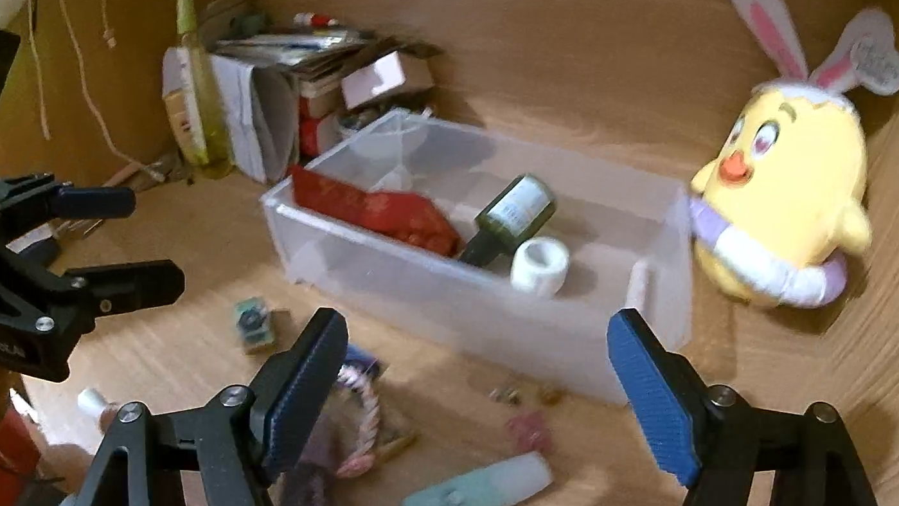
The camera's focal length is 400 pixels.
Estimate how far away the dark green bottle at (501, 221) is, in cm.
28.5
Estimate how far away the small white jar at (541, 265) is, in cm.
28.1
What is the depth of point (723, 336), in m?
0.247
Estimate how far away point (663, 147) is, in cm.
37.1
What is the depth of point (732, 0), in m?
0.266
